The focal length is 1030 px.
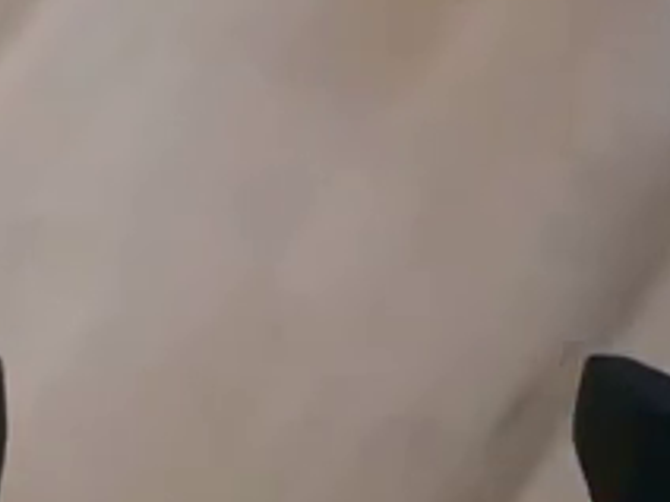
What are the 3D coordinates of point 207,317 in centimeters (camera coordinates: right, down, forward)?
(-4.8, 2.5, 37.9)

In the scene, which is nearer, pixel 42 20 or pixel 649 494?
pixel 649 494

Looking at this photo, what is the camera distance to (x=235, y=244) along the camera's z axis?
0.385m

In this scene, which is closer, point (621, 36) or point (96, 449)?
point (96, 449)

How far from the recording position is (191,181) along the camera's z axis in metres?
0.389

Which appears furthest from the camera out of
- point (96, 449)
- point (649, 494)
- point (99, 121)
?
point (99, 121)

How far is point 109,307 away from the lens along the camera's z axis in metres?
0.379

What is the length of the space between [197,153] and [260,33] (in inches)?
2.14

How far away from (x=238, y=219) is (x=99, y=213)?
0.054 metres

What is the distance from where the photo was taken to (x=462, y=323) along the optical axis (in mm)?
381

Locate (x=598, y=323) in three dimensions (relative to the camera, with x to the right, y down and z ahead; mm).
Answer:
(92, 26, 382)

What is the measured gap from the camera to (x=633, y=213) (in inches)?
15.35

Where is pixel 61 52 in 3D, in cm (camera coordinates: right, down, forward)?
(-11.0, -8.0, 39.8)

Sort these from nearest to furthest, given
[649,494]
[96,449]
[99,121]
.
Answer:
[649,494], [96,449], [99,121]

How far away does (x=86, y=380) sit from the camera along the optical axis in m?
0.374

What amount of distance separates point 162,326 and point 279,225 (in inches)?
2.28

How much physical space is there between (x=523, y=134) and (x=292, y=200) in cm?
8.9

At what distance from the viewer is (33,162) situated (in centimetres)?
38.9

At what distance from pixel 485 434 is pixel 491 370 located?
23 millimetres

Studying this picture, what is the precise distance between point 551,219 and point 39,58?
20.7cm

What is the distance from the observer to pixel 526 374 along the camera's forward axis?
1.241 ft

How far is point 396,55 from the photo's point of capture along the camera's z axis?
0.400m
